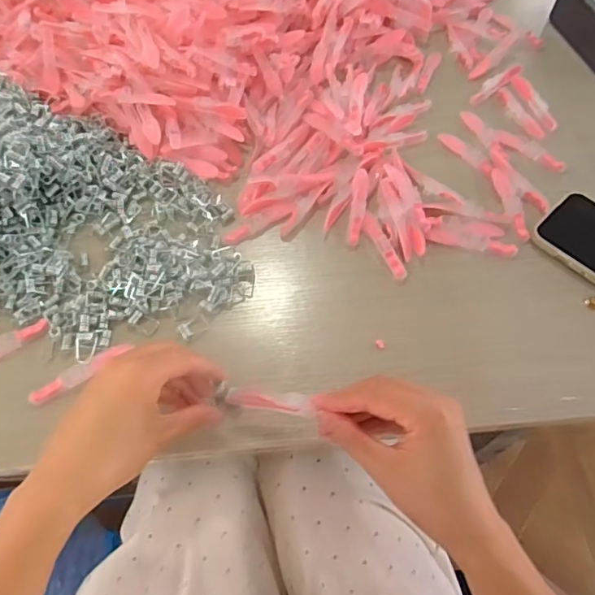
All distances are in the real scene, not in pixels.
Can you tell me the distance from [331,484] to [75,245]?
29.1 centimetres

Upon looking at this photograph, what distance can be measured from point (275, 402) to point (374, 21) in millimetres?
429

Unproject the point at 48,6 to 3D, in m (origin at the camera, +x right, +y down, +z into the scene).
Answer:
(-0.285, -0.333, 0.561)

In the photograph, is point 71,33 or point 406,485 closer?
point 406,485

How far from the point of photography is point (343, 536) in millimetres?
388

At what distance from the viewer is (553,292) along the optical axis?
0.427 m

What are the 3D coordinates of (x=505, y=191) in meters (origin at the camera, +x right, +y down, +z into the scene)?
(0.185, -0.096, 0.467)

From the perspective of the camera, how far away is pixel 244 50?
0.529 metres

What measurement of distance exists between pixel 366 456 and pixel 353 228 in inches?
7.96

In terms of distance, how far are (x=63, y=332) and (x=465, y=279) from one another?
0.325 m

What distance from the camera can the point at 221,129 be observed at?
19.22 inches

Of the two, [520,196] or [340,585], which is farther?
[520,196]

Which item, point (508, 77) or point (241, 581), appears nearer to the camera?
point (241, 581)

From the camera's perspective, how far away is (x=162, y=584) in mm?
373

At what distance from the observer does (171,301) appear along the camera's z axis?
411 mm

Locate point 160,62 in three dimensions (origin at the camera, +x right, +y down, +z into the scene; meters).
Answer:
(-0.133, -0.229, 0.485)

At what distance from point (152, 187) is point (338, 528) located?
0.329 meters

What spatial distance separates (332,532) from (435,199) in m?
0.291

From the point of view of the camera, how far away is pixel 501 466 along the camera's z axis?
41.08 inches

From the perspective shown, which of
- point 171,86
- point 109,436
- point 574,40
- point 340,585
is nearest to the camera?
point 109,436

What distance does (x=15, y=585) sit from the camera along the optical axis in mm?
264

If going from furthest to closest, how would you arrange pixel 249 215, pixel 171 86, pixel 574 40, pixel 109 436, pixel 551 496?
pixel 551 496 > pixel 574 40 > pixel 171 86 > pixel 249 215 > pixel 109 436

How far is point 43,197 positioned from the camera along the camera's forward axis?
0.448 metres
